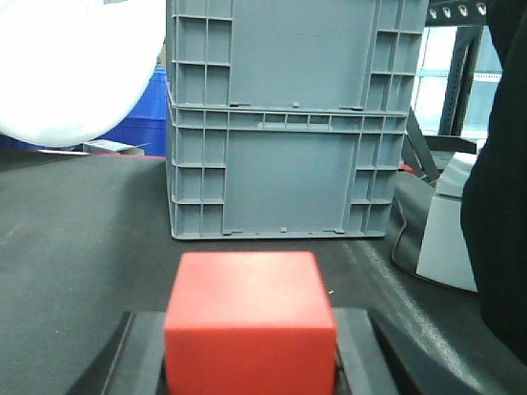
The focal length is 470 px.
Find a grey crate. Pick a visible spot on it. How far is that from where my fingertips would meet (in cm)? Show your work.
Where the fingertips would meet: at (244, 329), depth ~ 12.0 cm
Grey crate: at (272, 124), depth ~ 80.0 cm
Ahead = object depth - fingertip depth = 80.0 - 12.0 = 68.0 cm
Right of the fingertips ~ 4.7 cm
Down from the fingertips ~ -17.9 cm
Distance = sqrt(ahead**2 + right**2 + down**2) = sqrt(68.0**2 + 4.7**2 + (-17.9)**2) = 70.5 cm
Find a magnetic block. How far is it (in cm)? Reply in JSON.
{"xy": [249, 325], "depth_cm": 8.3}
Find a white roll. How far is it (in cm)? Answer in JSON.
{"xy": [35, 66], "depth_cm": 114.4}
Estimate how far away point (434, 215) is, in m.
0.710
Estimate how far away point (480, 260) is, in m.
0.494
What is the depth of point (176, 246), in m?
0.823
